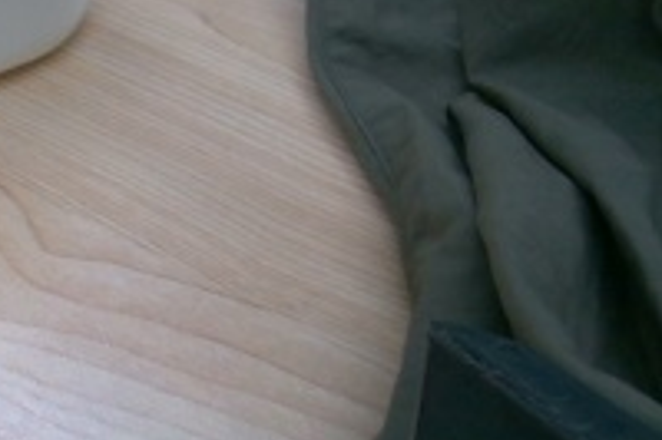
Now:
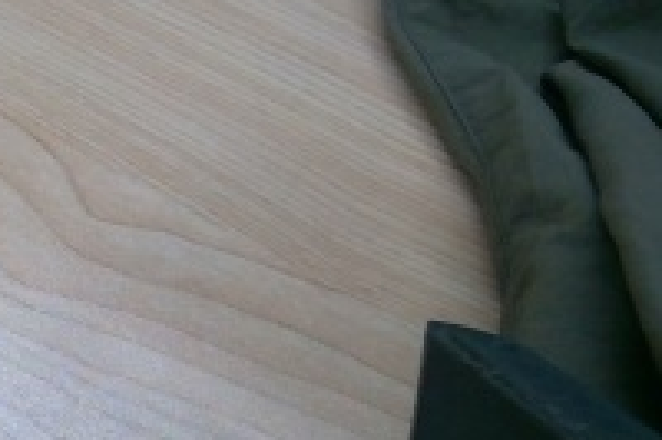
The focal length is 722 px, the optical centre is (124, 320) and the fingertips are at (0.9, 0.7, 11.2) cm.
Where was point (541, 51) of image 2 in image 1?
[446, 85]
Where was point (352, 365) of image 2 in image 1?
[275, 373]
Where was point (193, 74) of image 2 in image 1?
[138, 120]
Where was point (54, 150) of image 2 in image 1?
[14, 194]
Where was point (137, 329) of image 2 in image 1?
[85, 349]
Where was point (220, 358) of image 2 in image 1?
[157, 372]
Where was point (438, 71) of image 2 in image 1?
[354, 107]
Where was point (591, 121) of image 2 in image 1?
[476, 146]
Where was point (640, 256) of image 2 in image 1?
[507, 260]
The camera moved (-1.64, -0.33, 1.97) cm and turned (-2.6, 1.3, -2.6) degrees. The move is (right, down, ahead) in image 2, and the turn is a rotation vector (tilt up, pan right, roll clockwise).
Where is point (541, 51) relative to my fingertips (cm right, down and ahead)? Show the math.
Same point in image 1: (446, 85)
Lens distortion: small
Without the rotation = (446, 85) rotated by (2.6, -1.3, 2.6) degrees = (442, 65)
Shift in x = 442 - 541 = -99 px
Pixels from centre = 442 - 124 = 318 px
Depth = (focal length * move right - pixels from centre * move ahead) / shift = (722 * (-1.64) - 318 * 1.97) / (-99) = (-1184.08 - 626.46) / (-99) = -1810.54 / (-99) = 18.3 cm
Right of the camera ≈ 10.7 cm
Down from the camera ≈ -6.9 cm
From the fingertips = (right, down, depth) - fingertips = (10.7, -6.9, 18.3) - (0.9, 0.7, 11.2) = (9.8, -7.6, 7.1) cm
Would the fingertips close on that exact spot? no
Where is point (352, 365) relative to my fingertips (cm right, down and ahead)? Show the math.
Same point in image 1: (275, 373)
Lens distortion: small
Without the rotation = (275, 373) rotated by (2.6, -1.3, 2.6) degrees = (256, 346)
Shift in x = 256 - 352 = -96 px
Pixels from centre = 256 - 124 = 132 px
Depth = (focal length * move right - pixels from centre * move ahead) / shift = (722 * (-1.64) - 132 * 1.97) / (-96) = (-1184.08 - 260.04) / (-96) = -1444.12 / (-96) = 15.0 cm
Right of the camera = (x - centre x) * depth / focal length = (352 - 124) * 15.0 / 722 = 4.7 cm
Down from the camera = (y - centre y) * depth / focal length = (365 - 320) * 15.0 / 722 = 0.9 cm
From the fingertips = (right, down, depth) - fingertips = (4.7, 0.9, 15.0) - (0.9, 0.7, 11.2) = (3.8, 0.2, 3.8) cm
Would the fingertips close on that exact spot? no
